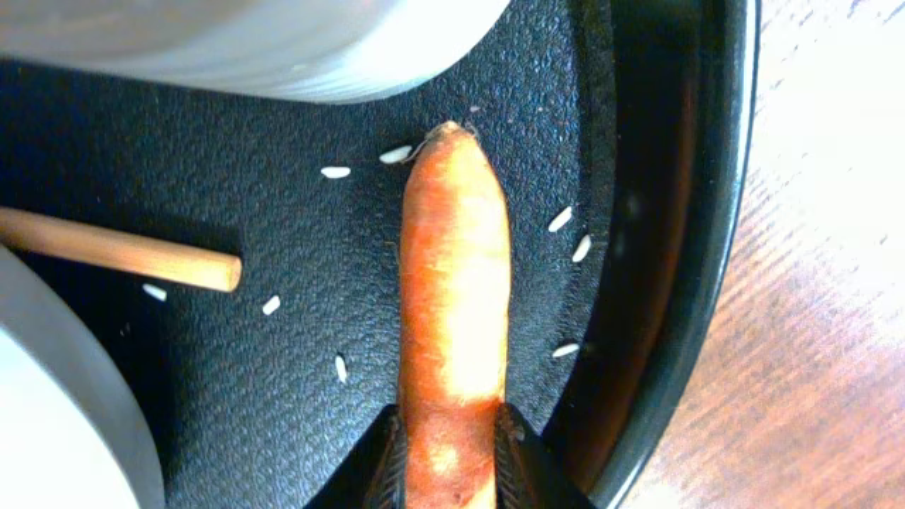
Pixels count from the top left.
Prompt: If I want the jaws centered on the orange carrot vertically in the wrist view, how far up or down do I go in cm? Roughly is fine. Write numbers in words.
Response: Three centimetres up.

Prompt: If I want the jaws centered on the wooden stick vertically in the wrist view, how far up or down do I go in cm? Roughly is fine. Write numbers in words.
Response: Three centimetres up.

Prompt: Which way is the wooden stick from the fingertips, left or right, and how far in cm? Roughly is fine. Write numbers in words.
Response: Seven centimetres left.

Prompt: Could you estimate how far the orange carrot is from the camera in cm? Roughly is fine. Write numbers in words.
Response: Eight centimetres.

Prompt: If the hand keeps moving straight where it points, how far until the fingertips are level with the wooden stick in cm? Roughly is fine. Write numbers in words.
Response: Two centimetres.

